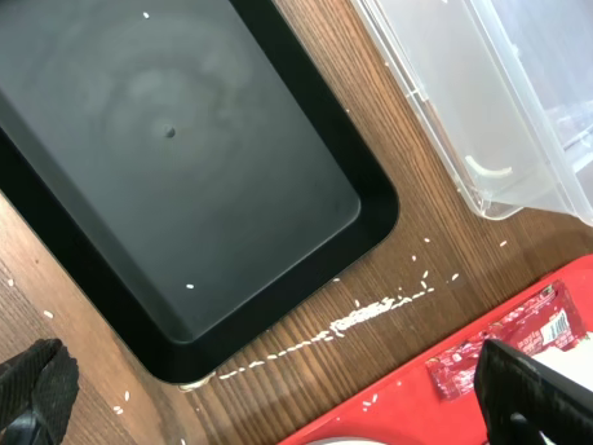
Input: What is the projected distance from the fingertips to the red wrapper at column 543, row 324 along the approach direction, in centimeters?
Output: 18.8 cm
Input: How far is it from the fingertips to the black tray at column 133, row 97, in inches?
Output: 9.1 in
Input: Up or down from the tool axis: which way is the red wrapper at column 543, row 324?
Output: down
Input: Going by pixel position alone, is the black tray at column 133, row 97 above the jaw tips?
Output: yes
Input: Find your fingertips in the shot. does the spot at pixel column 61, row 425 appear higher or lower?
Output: lower
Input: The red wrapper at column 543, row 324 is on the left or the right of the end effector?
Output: right
